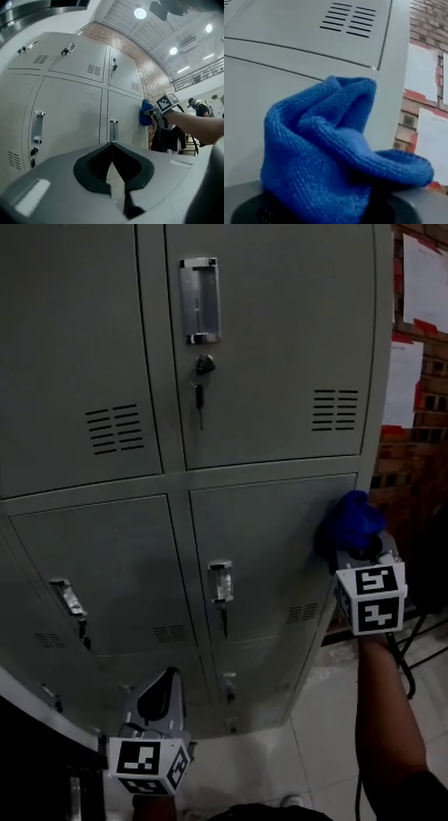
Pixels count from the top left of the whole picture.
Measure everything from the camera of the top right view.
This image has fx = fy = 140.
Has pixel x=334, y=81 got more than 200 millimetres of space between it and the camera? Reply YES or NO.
NO

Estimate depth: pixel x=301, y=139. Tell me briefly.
66 millimetres, roughly.

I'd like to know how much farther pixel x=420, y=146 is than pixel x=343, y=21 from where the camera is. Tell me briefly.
It's 361 millimetres farther away.

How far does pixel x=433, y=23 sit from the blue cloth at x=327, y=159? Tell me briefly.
Approximately 1066 millimetres.

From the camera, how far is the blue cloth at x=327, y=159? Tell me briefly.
I'd say 66 millimetres.

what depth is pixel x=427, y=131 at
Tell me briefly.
534 millimetres, roughly.

